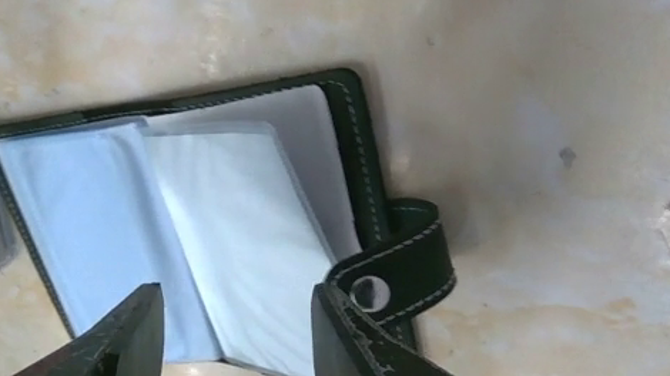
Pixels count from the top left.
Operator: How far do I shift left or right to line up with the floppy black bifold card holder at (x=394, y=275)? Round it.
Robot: With respect to the gripper tips, the lateral displacement of the floppy black bifold card holder at (x=394, y=275) is 4cm right.
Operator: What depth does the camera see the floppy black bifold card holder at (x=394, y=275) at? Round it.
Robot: The camera sees the floppy black bifold card holder at (x=394, y=275) at a depth of 16cm.
